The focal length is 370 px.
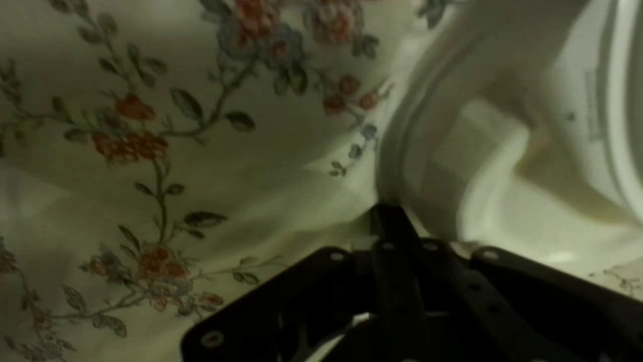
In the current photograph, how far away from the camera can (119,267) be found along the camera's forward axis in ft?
0.50

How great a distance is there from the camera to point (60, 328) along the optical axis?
0.569ft

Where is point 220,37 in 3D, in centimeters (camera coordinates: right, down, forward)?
(-3.0, -4.2, 10.6)

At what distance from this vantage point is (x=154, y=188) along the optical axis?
0.436ft

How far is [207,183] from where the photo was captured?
0.13 metres

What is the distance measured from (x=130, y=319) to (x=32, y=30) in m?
0.12

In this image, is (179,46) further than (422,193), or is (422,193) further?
(422,193)

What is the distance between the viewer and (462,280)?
0.10 meters

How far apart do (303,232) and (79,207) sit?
86 millimetres

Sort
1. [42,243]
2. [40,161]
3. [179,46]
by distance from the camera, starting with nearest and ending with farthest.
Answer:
1. [179,46]
2. [40,161]
3. [42,243]

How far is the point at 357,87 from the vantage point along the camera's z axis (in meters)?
0.12

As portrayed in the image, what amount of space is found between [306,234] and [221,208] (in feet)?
0.12

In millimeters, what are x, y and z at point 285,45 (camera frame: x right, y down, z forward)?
(-11, -41, 109)

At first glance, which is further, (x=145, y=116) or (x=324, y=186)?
(x=324, y=186)

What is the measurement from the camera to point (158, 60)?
4.24 inches

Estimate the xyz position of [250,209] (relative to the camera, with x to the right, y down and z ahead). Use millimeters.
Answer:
(-28, 10, 141)

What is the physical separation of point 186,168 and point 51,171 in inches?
1.86

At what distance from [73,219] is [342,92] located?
114 mm

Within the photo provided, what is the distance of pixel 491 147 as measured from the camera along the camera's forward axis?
0.13 meters

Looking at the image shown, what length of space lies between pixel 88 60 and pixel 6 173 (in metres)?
0.06

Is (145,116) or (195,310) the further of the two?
(195,310)

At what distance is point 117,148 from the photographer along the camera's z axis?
0.12 metres

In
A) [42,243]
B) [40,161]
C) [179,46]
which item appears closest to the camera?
[179,46]
